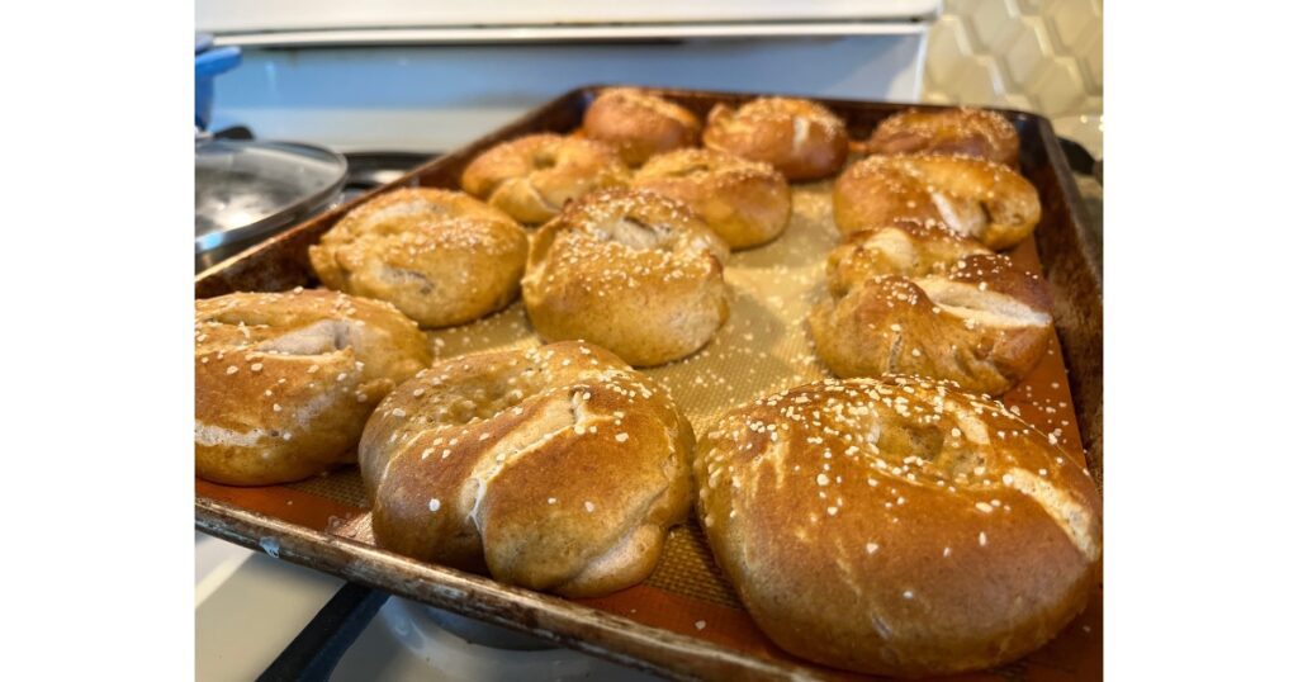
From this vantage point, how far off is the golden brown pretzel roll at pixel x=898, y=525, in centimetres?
28.2 centimetres

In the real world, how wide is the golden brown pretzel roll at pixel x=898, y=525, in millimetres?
122 millimetres

